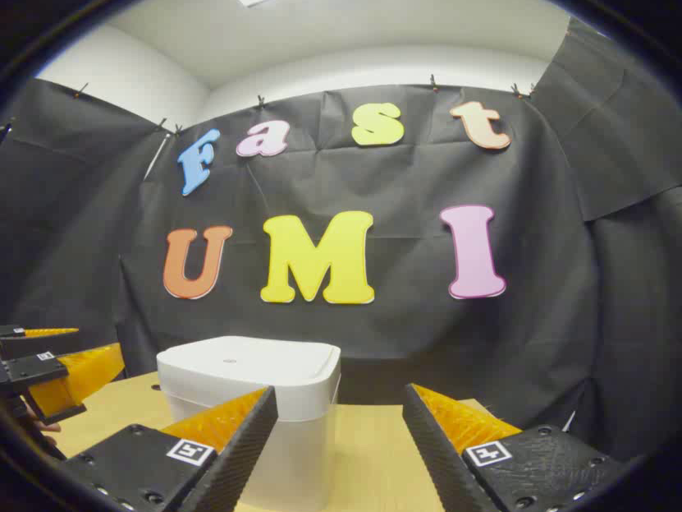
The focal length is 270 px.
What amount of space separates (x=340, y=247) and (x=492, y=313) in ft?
1.607

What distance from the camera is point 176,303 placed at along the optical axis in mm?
836

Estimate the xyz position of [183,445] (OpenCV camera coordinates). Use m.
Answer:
(-0.060, 0.077, 0.058)

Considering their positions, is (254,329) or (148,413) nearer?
(148,413)

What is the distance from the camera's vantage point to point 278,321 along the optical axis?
761 millimetres

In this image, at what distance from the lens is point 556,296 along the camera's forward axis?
57.1 cm

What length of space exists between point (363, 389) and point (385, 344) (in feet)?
0.562

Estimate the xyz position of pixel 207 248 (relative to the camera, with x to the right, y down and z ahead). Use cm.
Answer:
(-49.2, -3.9, 87.4)

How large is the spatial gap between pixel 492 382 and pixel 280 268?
76.9 cm

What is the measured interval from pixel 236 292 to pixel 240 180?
49.5 centimetres

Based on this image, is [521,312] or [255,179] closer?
[521,312]

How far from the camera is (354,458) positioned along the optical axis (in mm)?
382

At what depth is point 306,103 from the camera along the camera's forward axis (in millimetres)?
987

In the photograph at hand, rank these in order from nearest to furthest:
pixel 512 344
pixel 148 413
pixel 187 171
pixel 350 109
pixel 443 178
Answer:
pixel 148 413
pixel 512 344
pixel 443 178
pixel 350 109
pixel 187 171

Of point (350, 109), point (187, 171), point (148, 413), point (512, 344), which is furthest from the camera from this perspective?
point (187, 171)

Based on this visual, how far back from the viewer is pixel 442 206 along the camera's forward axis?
2.383 ft

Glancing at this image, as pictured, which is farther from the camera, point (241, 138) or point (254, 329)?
point (241, 138)

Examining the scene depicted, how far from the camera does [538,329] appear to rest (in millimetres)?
573

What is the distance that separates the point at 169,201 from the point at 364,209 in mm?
892

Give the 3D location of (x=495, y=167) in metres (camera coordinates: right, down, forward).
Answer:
(0.483, -0.330, 0.683)

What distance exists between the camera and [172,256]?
2.927 ft

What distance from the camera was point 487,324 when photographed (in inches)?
24.36

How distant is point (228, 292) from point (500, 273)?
0.845 m
